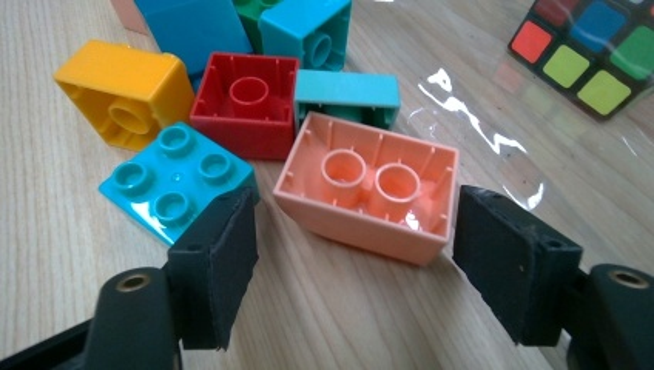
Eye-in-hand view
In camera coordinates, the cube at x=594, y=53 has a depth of 13.3 centimeters.
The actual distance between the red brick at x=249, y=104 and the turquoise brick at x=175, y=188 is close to 3.5 centimeters.
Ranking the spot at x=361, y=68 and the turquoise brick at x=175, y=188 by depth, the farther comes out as the spot at x=361, y=68.
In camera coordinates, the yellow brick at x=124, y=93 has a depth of 9.7 centimeters.
